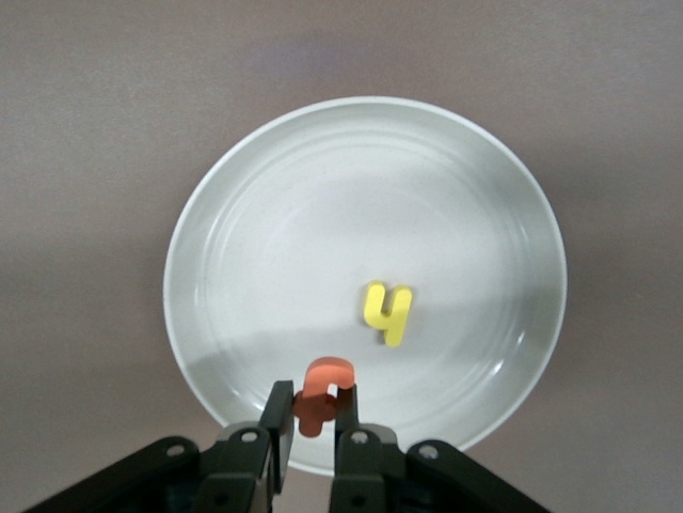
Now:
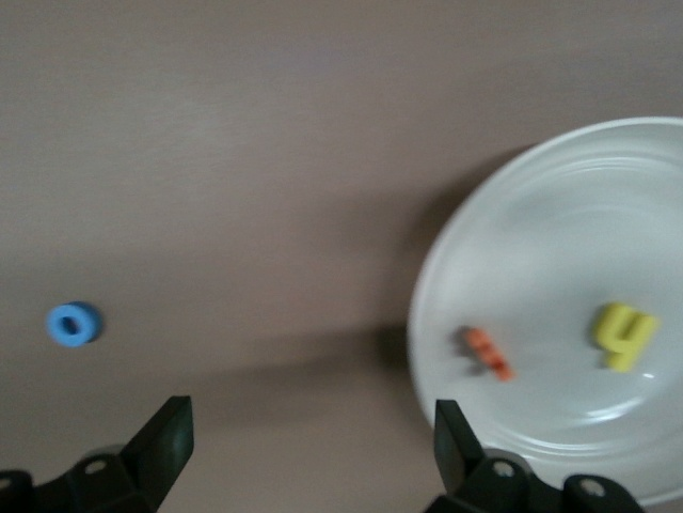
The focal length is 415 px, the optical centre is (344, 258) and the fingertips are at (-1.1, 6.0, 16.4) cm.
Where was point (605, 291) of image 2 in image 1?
[365, 269]
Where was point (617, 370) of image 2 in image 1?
[390, 345]
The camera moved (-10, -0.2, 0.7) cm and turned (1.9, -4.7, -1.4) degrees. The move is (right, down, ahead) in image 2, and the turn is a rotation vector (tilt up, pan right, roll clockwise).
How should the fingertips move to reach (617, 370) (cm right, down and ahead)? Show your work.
Same point in image 1: (390, 345)
Lens distortion: small
Without the rotation = (390, 345) rotated by (-1.9, 4.7, 1.4) degrees = (423, 362)
Parallax in x = 423 - 617 = -194 px
Pixels from centre = 423 - 344 = 79 px
Depth = (focal length * move right - pixels from centre * move ahead) / parallax = (415 * (-10) - 79 * 0.7) / (-194) = (-4150 - 55.3) / (-194) = -4205.3 / (-194) = 21.7 cm
Right of the camera: about 14.5 cm
Down from the camera: about 5.9 cm
Offset = (right, down, depth) - fingertips = (14.5, 5.9, 21.7) - (-1.1, 6.0, 16.4) = (15.6, -0.1, 5.3) cm
Would the fingertips close on that exact spot? no
